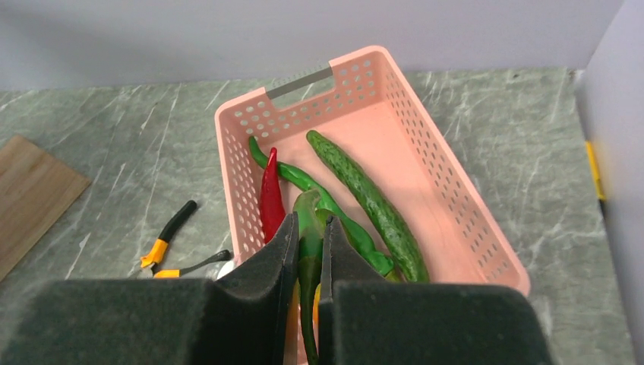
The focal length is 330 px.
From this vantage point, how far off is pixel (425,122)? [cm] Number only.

31.2

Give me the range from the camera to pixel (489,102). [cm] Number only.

40.5

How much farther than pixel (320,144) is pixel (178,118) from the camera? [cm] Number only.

12.1

